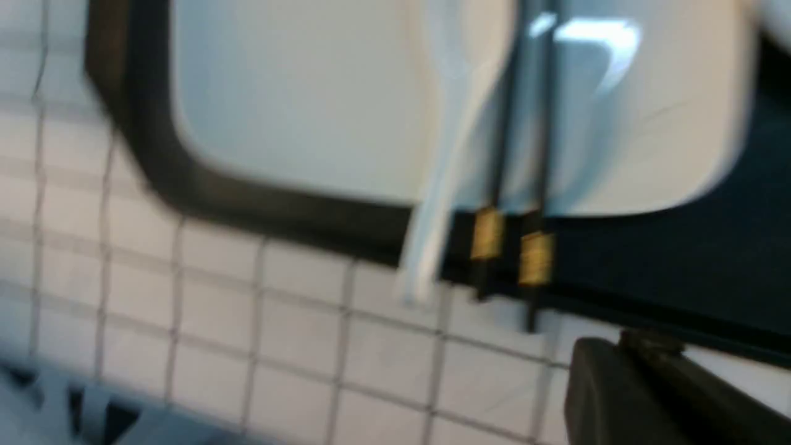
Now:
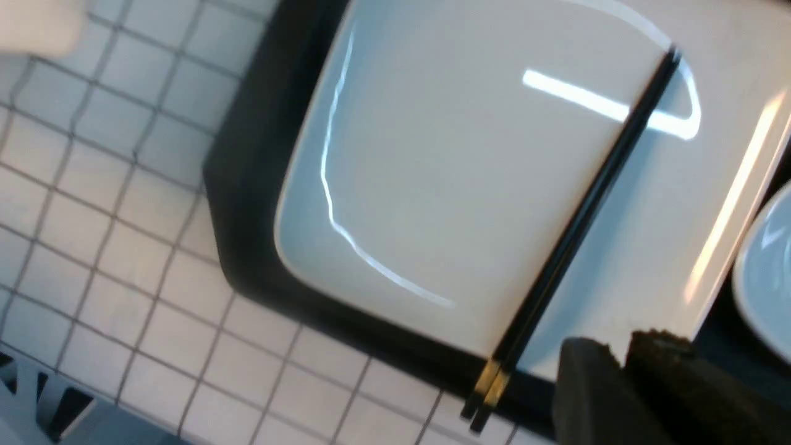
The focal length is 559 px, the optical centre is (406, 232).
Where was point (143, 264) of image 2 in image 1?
[91, 214]
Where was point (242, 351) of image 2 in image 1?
[211, 290]
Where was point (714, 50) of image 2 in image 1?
out of view
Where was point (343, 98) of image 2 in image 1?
out of view
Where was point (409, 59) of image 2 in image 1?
out of view
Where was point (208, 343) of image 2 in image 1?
[174, 289]
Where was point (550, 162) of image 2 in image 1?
out of view
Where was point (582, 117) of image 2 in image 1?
out of view
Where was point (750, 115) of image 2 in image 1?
out of view
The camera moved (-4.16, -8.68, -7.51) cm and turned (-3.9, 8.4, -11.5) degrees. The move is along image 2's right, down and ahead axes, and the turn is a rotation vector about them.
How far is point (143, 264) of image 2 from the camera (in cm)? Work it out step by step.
Match in image 1: (91, 214)
Lens distortion: small
With the camera's turn undone = (91, 214) rotated by (3.9, -8.4, 11.5) degrees = (-15, 94)
Shift in y = 94 - 264 = -170 px
Pixels from centre = 94 - 232 = -138 px
Depth = (focal length * move down - pixels from centre * move ahead) / shift = (559 * (-8.68) - (-138) * (-7.51)) / (-170) = (-4852.12 - 1036.38) / (-170) = -5888.5 / (-170) = 34.6 cm
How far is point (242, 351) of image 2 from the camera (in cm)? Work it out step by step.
Match in image 1: (211, 290)
Lens distortion: small
With the camera's turn undone = (211, 290) rotated by (3.9, -8.4, 11.5) degrees = (110, 203)
Shift in y = 203 - 351 = -148 px
Pixels from centre = 203 - 232 = -29 px
Depth = (focal length * move down - pixels from centre * move ahead) / shift = (559 * (-8.68) - (-29) * (-7.51)) / (-148) = (-4852.12 - 217.79) / (-148) = -5069.91 / (-148) = 34.3 cm
